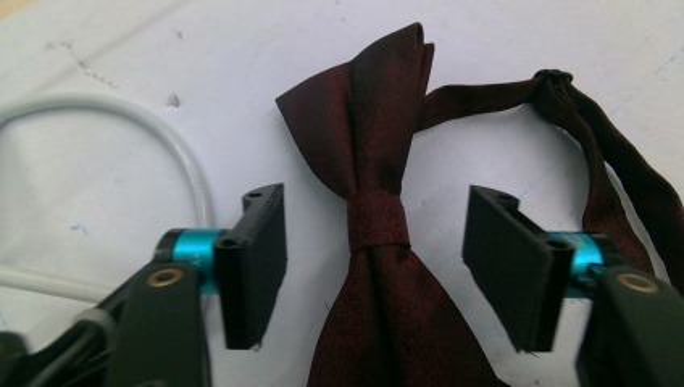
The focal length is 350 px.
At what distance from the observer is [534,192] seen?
0.397ft

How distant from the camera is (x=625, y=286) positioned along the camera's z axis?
58mm

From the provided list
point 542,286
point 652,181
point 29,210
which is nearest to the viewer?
point 542,286

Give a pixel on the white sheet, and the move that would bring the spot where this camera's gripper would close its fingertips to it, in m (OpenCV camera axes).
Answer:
(202, 49), offset (-0.070, -0.069, 0.036)

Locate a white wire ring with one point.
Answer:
(121, 110)

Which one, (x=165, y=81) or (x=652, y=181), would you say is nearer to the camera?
(x=652, y=181)

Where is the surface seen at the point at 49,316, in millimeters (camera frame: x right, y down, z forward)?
(-101, 43, 120)

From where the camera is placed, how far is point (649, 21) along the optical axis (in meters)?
0.138

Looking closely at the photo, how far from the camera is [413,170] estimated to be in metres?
0.127

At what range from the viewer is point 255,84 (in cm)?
14.2

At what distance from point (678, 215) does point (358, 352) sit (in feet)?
0.343

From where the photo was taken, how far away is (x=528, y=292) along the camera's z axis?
6.8cm

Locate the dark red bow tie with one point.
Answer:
[379,234]

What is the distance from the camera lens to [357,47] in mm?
144

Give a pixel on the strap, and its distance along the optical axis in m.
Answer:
(612, 162), 0.115 m

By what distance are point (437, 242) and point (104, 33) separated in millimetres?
169

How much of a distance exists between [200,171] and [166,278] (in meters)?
0.076

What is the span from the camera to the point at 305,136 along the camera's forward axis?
0.101 meters

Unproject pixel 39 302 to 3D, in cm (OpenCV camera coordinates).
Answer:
(-10.6, 3.8, 12.2)

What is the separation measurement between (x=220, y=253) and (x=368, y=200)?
36 millimetres

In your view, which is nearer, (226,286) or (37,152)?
(226,286)
